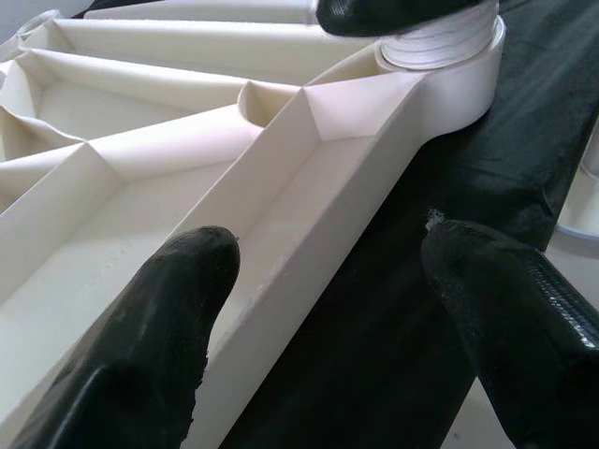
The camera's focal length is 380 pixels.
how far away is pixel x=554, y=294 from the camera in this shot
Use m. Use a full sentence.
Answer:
The camera's distance to pixel x=554, y=294 comes out to 0.062 meters.
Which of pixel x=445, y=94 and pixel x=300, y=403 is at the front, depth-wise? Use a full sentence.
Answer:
Between pixel x=445, y=94 and pixel x=300, y=403, the one closer to the camera is pixel x=300, y=403.
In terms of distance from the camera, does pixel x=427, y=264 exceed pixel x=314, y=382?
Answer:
nope
